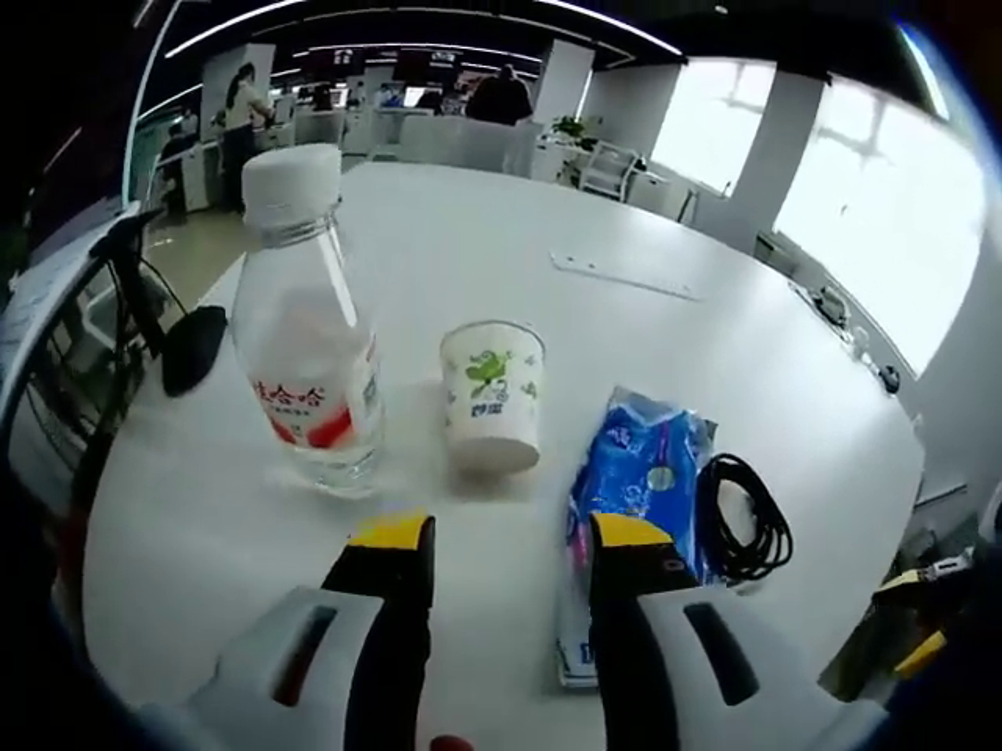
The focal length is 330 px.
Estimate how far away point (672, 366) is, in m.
0.330
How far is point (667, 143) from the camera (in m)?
3.160
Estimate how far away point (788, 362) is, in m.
0.444
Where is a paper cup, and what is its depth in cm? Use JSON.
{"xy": [492, 359], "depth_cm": 18.9}
